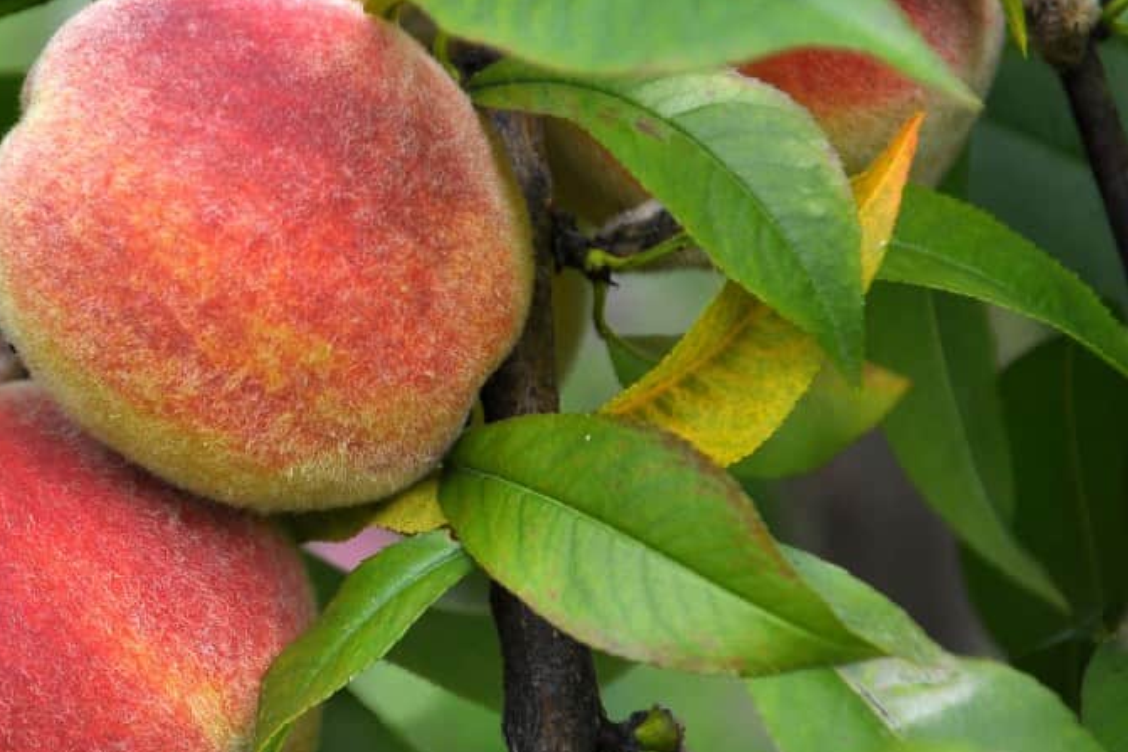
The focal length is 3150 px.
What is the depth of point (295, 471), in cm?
39.3
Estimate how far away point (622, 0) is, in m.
0.344
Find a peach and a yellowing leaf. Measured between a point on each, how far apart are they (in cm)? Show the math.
Peach: at (34, 658), depth: about 39.7 cm
Yellowing leaf: at (759, 340), depth: about 39.1 cm
Offset in the image plane: about 9.9 cm
Depth offset = 39.7 - 39.1 = 0.6 cm
Total distance = sqrt(offset in the image plane^2 + depth offset^2) = sqrt(9.9^2 + 0.6^2) = 9.9 cm
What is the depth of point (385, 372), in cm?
38.7
